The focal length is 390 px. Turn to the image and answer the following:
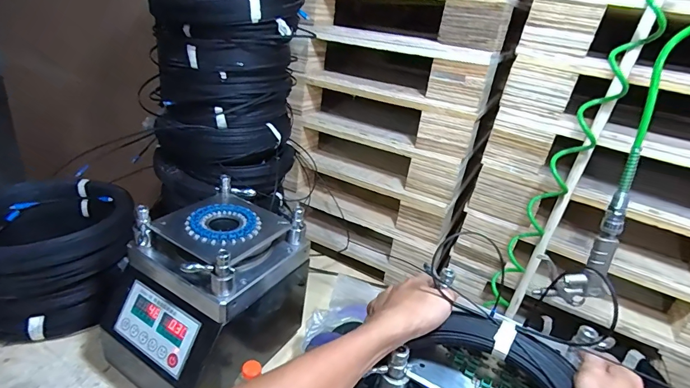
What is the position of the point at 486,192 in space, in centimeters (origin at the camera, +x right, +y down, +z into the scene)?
(32.6, -0.2, 91.5)

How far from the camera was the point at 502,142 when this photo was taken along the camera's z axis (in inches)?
34.14

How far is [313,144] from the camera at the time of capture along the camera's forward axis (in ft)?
3.885

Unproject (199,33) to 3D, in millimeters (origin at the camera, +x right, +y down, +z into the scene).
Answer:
(-306, -337, 807)

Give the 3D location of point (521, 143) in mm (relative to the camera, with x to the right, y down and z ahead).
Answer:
(375, -108, 849)

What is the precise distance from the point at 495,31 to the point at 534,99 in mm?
163

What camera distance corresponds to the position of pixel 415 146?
3.161 feet

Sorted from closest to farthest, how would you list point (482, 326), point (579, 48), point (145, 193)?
point (482, 326) → point (579, 48) → point (145, 193)

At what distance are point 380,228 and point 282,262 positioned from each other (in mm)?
507

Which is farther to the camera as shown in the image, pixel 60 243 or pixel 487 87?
pixel 487 87

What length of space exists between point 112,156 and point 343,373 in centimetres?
118.2

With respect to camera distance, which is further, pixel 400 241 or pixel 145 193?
pixel 145 193

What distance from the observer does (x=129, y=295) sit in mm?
599

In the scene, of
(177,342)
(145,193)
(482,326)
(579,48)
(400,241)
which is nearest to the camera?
(482,326)

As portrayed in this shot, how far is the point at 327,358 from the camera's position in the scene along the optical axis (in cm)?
31.7

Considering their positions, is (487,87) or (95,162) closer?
(487,87)

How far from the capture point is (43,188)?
82.8cm

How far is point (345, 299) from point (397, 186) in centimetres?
39.6

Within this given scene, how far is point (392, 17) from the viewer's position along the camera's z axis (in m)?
0.899

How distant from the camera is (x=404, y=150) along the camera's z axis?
97.3 cm

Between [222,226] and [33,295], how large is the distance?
1.142 feet

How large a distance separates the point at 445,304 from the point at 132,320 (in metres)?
0.481

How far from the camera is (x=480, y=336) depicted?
413mm
